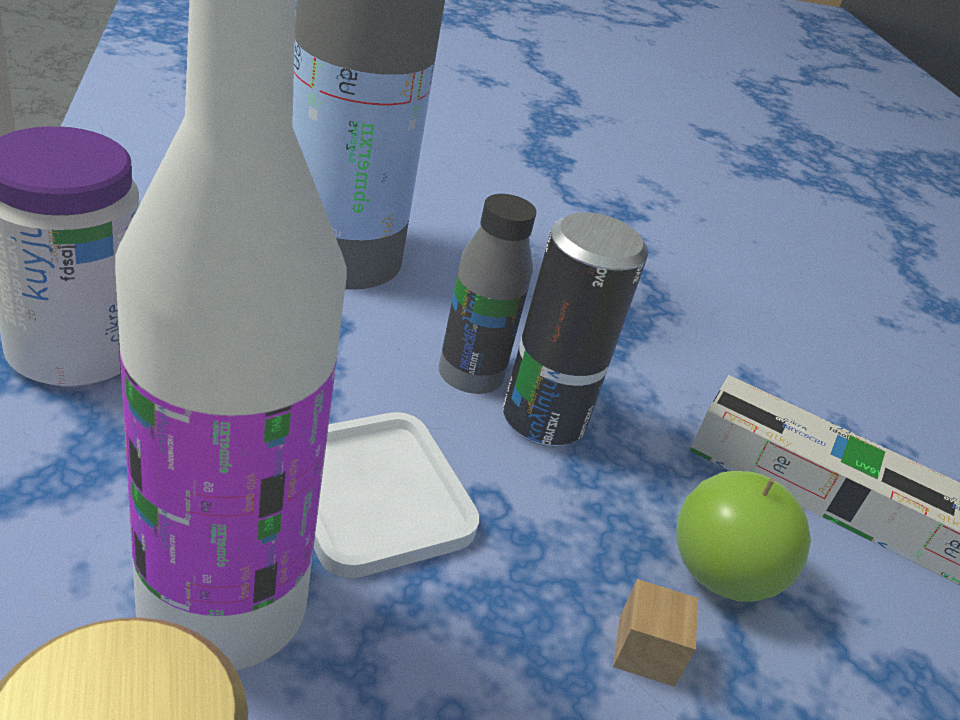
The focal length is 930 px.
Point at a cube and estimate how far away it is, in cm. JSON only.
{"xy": [656, 633], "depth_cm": 42.2}
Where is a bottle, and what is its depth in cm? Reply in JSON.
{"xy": [489, 296], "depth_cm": 53.4}
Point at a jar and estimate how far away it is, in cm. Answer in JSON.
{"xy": [62, 252], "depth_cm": 45.8}
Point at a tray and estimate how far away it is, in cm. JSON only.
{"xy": [388, 498], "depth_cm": 49.3}
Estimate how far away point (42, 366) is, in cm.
50.0
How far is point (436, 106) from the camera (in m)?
0.913
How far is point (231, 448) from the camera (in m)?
0.319
